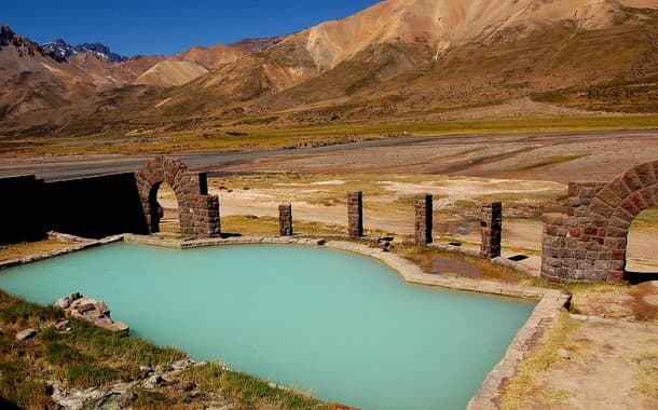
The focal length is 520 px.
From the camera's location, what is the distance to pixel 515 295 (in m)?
14.0

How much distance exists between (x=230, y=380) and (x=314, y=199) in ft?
93.1

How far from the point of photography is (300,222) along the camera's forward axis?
29125 mm

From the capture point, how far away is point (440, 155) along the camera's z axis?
5922 centimetres

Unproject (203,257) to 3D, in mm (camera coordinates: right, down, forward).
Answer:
(-4748, 1977, 19625)

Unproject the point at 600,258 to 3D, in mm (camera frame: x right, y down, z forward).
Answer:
(7655, 1507, 14656)

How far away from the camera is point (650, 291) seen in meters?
14.0

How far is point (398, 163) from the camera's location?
56.6 m

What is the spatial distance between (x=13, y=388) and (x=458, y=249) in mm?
14639

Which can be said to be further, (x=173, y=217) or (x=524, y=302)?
(x=173, y=217)

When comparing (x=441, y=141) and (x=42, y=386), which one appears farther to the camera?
(x=441, y=141)

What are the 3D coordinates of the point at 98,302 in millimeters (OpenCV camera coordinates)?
(-5543, 2349, 12500)

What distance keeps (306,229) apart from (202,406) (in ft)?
61.2

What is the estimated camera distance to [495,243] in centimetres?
1794

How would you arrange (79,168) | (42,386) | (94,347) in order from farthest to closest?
1. (79,168)
2. (94,347)
3. (42,386)

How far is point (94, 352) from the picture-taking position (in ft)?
33.9

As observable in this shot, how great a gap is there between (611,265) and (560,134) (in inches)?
2500

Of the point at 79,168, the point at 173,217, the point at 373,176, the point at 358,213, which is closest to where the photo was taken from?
the point at 358,213

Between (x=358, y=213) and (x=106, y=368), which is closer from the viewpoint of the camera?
(x=106, y=368)

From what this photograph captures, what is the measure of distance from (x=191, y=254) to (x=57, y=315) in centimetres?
824

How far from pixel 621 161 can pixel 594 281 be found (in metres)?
35.1

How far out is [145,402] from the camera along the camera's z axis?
8.11 meters

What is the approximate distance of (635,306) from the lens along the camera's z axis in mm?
13047
